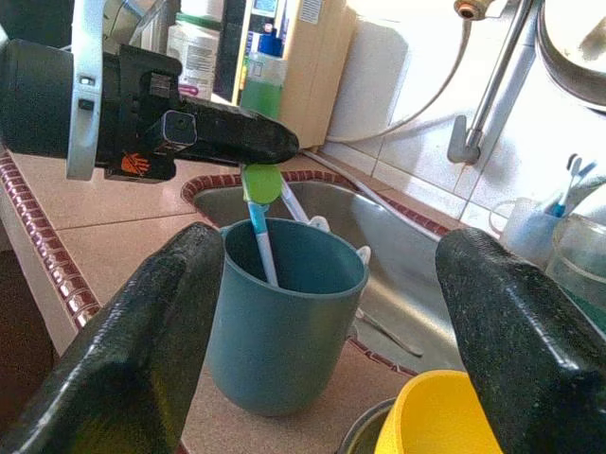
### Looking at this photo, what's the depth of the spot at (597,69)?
17.3 inches

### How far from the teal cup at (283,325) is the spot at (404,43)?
24.8 inches

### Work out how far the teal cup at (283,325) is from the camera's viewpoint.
7.3 inches

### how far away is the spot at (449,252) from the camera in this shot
3.7 inches

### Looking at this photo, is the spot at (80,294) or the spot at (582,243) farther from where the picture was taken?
The spot at (582,243)

